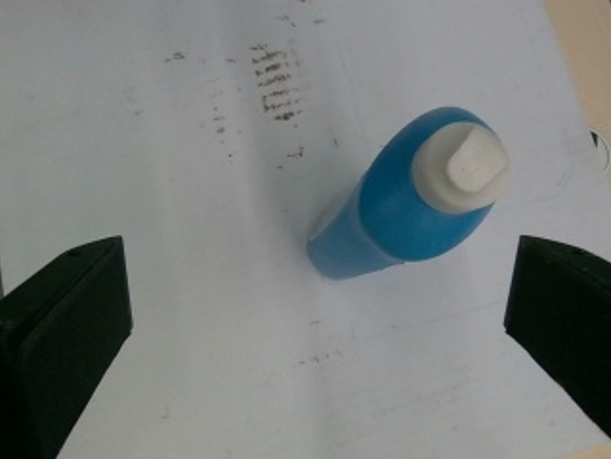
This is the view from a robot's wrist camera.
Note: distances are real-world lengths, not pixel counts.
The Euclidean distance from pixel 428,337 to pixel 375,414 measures seven centimetres.
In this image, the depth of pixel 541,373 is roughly thirty-four centimetres.
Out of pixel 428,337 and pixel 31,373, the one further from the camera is pixel 428,337.
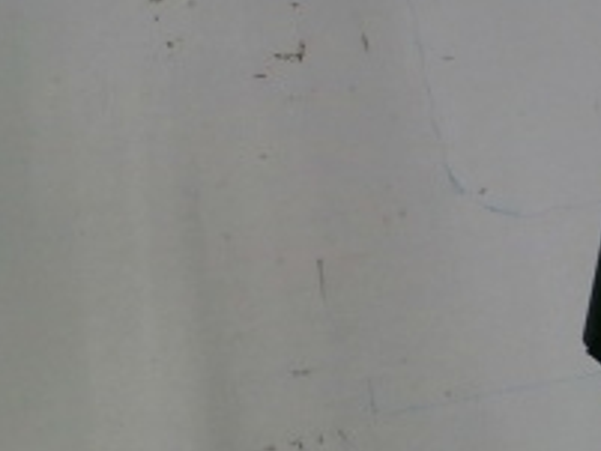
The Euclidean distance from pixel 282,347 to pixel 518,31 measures eighteen centimetres.
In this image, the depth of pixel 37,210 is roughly twenty-five centimetres.
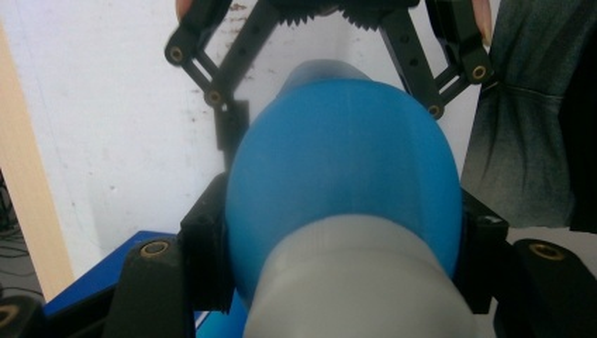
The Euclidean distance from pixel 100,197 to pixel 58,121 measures ten centimetres.
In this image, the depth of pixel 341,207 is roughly seven centimetres.
